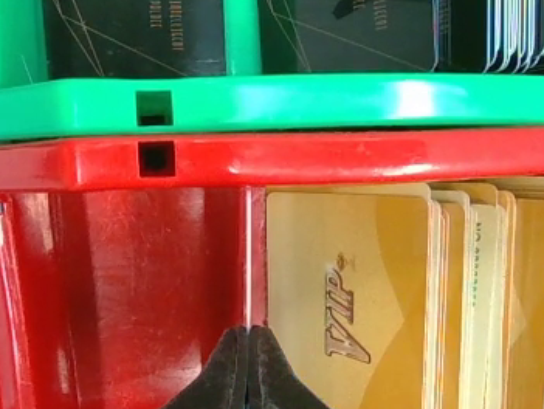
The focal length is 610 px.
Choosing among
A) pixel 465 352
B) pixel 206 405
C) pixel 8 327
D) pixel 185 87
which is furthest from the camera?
pixel 465 352

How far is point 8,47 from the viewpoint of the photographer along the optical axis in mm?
150

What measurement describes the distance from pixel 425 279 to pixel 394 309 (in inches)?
0.52

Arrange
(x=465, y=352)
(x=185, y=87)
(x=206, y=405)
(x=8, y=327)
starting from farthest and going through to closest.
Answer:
(x=465, y=352) → (x=8, y=327) → (x=185, y=87) → (x=206, y=405)

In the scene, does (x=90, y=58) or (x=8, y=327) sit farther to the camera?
(x=90, y=58)

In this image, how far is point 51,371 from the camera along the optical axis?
0.547 feet

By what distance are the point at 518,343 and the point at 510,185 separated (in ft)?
0.149

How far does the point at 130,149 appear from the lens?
11.5 cm

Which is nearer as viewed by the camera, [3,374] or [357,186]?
[3,374]

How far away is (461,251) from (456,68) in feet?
0.160

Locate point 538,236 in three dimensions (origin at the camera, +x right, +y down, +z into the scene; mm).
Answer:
(74, 9, 169)

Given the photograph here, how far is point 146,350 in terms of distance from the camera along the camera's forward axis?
0.638 ft

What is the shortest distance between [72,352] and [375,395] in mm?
96

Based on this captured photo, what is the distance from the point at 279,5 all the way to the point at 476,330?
4.41 inches

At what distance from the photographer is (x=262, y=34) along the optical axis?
0.635 feet

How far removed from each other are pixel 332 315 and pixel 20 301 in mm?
91

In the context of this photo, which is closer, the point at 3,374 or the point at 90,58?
the point at 3,374

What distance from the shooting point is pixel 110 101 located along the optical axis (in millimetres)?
115

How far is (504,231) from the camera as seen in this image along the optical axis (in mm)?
171

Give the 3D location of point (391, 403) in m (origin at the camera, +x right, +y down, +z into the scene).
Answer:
(0.035, 0.059, 0.175)

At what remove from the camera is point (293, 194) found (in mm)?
190

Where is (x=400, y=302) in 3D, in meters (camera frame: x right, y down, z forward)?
(0.037, 0.028, 0.172)

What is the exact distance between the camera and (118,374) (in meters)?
0.193
